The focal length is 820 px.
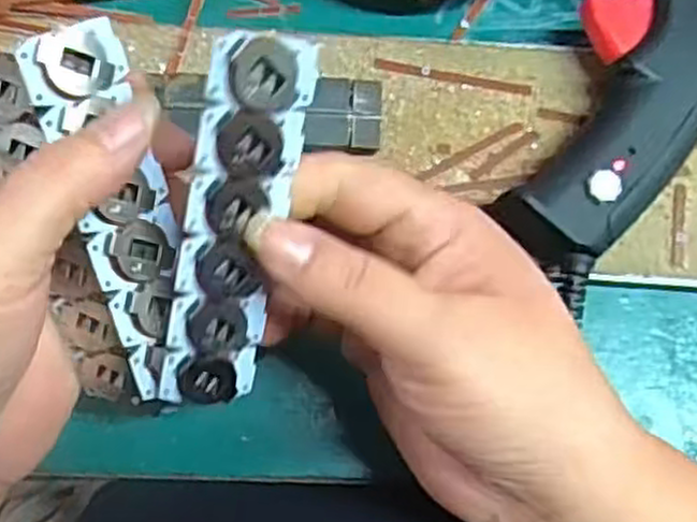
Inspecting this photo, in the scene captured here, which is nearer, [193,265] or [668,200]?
[193,265]

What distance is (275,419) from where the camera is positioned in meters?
0.296

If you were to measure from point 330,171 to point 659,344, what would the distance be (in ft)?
0.505

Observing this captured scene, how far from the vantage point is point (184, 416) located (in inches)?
11.66

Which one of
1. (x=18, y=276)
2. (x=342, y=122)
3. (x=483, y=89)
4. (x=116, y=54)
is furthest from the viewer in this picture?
(x=483, y=89)

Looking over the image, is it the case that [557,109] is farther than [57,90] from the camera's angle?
Yes

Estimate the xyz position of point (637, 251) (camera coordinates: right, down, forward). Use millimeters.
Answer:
(102, -3, 314)

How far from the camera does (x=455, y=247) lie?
23.3 centimetres

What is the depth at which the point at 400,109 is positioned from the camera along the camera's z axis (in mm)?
318

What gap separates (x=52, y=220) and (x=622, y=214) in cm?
19.0

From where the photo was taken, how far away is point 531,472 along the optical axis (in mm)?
220

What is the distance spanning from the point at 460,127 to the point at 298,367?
0.356ft

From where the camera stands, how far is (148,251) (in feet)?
0.753

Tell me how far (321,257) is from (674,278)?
156 mm

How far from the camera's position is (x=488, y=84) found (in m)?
0.323

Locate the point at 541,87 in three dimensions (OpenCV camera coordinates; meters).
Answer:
(0.071, -0.065, 0.324)

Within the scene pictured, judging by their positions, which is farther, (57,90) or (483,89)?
(483,89)

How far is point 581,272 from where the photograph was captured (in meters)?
0.293

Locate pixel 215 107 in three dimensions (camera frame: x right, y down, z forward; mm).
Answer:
(-34, -39, 206)

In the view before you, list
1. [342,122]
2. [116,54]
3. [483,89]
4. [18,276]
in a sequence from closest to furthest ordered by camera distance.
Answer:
[18,276], [116,54], [342,122], [483,89]

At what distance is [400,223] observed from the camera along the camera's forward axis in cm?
23.6

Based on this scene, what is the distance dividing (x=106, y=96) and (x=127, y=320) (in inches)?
2.49

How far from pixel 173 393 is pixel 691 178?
206 millimetres
